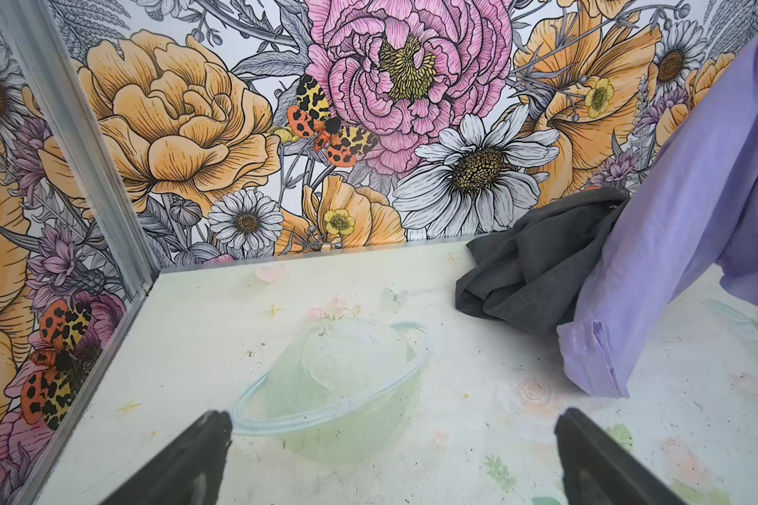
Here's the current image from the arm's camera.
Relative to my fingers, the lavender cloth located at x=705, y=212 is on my right.
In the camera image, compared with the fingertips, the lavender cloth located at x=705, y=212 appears higher.
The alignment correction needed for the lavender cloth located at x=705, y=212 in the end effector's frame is 294 mm to the right and 33 mm down.
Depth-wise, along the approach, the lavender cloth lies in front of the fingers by 227 mm.
